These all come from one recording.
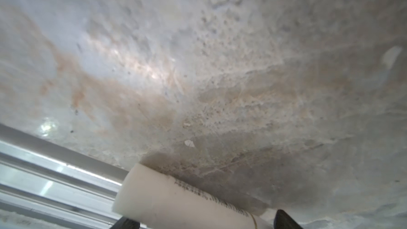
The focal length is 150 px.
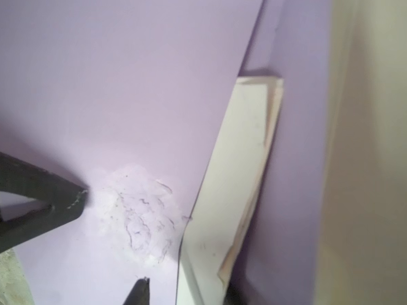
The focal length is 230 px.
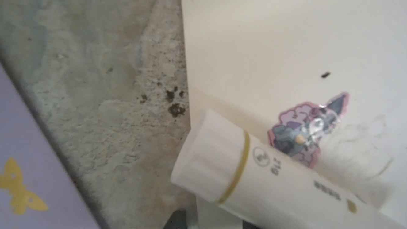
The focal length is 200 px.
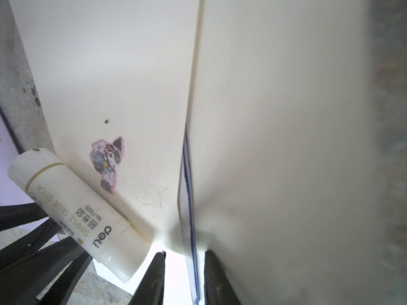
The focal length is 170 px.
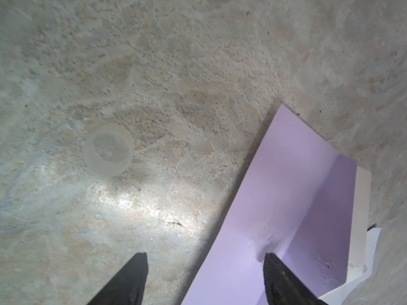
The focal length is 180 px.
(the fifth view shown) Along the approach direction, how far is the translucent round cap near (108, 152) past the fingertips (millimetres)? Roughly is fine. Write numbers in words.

fifty millimetres

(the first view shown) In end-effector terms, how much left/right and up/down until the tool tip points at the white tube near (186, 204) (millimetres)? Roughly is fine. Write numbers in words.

left seven millimetres; up twenty-three millimetres

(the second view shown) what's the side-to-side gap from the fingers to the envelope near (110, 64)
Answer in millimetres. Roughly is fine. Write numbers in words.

left twenty-seven millimetres

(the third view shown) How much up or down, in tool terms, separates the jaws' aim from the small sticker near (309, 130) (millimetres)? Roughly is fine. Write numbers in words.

up forty-one millimetres

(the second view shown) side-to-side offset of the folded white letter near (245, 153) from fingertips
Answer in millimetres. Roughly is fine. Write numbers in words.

right twenty-six millimetres

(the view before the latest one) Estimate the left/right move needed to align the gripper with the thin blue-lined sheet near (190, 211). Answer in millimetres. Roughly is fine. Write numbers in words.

right six millimetres

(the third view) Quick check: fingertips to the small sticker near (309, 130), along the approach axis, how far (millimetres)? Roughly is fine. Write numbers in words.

seven millimetres

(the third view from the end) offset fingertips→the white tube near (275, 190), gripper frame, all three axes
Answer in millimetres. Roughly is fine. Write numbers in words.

right nineteen millimetres; up thirty-six millimetres; back sixteen millimetres

